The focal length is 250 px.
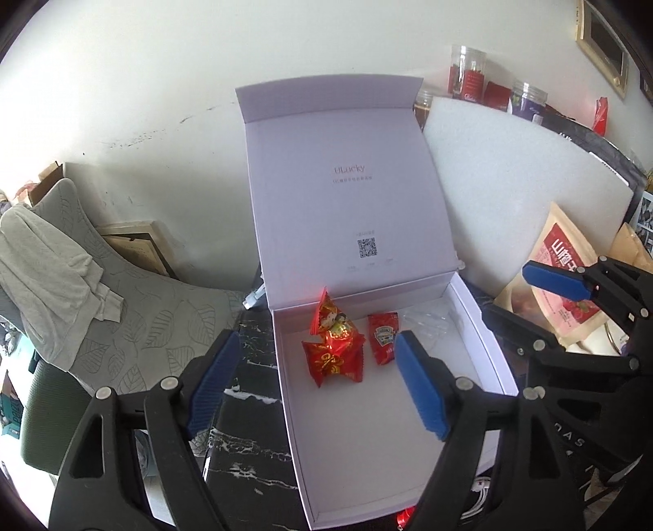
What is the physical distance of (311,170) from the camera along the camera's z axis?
0.861 ft

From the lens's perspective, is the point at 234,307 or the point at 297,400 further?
the point at 234,307

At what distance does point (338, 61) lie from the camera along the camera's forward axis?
1.022ft

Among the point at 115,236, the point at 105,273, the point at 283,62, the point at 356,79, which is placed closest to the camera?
the point at 356,79

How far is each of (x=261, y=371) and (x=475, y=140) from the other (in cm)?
37.1

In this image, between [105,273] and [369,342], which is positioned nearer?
[369,342]

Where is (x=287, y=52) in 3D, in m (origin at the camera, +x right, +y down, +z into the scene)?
(-0.050, -0.347, 0.305)

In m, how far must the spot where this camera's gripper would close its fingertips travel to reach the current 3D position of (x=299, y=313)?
0.135

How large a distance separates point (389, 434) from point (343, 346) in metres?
0.111

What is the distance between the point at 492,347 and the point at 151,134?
722 millimetres

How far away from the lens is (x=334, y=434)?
0.211 meters

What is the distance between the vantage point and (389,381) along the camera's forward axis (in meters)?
0.244

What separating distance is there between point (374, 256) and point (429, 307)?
0.375 ft

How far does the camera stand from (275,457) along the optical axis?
196 mm

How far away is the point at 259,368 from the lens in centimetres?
26.6

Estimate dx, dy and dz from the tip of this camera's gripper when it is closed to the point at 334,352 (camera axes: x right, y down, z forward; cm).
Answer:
(1.6, 5.2, 9.8)

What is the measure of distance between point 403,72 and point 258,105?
0.256 m

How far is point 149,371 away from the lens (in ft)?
1.671

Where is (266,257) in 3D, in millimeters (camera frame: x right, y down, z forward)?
(-52, -4, 253)

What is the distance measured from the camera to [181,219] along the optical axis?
0.615 meters

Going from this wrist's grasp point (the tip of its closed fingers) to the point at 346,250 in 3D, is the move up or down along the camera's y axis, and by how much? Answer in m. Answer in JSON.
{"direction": "up", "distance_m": 0.047}

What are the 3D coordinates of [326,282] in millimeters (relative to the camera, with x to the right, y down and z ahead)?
(9, 21, 255)

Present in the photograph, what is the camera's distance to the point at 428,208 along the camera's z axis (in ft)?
0.879

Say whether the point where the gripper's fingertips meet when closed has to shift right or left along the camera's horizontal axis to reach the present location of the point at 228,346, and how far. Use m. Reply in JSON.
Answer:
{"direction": "left", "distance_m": 0.039}

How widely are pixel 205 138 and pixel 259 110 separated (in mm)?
264

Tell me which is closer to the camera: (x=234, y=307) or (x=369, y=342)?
(x=369, y=342)

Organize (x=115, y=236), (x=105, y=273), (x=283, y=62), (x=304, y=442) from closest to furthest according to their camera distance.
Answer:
(x=304, y=442) < (x=283, y=62) < (x=105, y=273) < (x=115, y=236)
